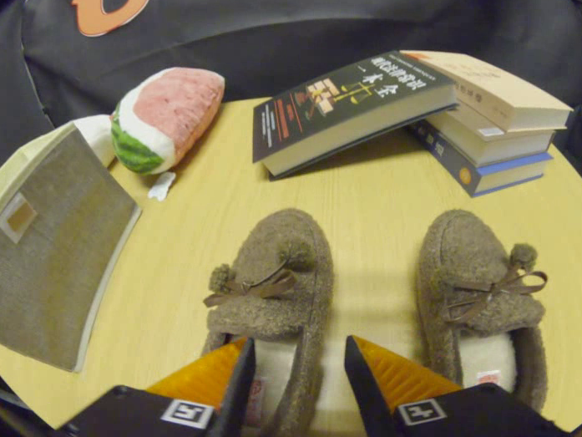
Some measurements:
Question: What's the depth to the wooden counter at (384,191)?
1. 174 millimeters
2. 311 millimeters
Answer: 2

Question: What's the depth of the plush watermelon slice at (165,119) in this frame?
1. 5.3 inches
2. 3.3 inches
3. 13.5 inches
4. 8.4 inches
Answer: 3

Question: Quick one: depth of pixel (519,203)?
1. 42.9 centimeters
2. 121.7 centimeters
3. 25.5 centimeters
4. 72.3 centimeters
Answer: 3

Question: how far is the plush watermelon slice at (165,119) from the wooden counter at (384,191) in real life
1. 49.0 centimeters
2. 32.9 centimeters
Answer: 2

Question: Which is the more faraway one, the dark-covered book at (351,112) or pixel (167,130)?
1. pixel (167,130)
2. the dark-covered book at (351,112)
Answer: 1

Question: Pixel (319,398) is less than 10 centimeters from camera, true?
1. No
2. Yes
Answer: 1

